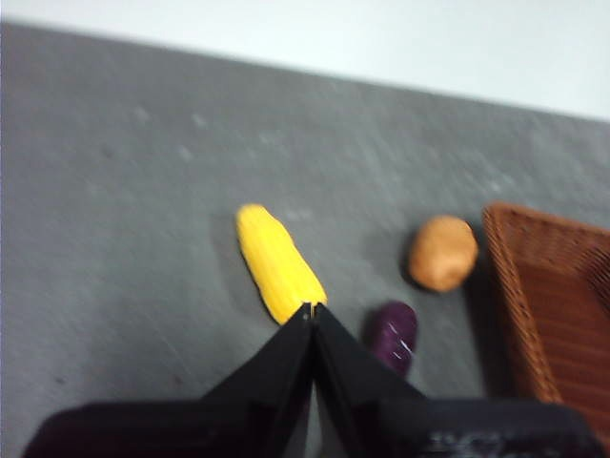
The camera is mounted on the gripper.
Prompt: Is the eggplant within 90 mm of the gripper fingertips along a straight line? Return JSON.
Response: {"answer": false}

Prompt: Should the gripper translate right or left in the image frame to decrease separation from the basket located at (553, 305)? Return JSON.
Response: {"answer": "right"}

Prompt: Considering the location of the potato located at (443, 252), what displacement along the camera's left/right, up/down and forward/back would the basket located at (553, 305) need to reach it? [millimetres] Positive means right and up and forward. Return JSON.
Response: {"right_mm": -133, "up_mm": 59, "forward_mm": -60}

